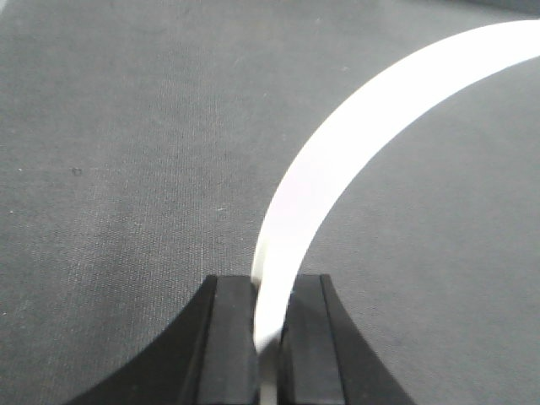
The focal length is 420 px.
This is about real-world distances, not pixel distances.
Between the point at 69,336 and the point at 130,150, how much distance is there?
0.183 m

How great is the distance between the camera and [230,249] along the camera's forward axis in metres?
0.349

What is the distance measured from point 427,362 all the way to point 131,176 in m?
0.288

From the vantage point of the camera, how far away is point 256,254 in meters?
0.100

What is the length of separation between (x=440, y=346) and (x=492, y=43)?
30.1cm

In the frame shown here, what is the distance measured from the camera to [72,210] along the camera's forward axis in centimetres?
34.1

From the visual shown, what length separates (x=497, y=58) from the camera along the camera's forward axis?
8.6 cm

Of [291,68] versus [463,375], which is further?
[291,68]

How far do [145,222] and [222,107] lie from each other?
183mm

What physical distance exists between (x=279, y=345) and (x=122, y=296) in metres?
0.239

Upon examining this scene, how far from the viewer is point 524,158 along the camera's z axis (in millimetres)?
539

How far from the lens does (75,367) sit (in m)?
0.263

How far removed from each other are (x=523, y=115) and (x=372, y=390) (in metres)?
0.665

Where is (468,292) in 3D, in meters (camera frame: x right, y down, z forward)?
(0.187, 0.099, 0.370)

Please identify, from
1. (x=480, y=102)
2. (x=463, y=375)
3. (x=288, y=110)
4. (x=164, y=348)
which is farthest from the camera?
(x=480, y=102)

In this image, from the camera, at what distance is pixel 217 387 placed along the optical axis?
73 millimetres

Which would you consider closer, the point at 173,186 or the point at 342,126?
the point at 342,126

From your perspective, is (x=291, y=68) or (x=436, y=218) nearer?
(x=436, y=218)

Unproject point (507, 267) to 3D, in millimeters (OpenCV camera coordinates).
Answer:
(241, 83, 405)

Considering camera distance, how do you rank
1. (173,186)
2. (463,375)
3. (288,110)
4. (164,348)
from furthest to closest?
1. (288,110)
2. (173,186)
3. (463,375)
4. (164,348)

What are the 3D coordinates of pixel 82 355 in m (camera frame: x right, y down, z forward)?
(-0.112, 0.112, 0.268)

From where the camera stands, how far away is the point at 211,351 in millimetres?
82

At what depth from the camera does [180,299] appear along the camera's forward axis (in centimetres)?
31.2
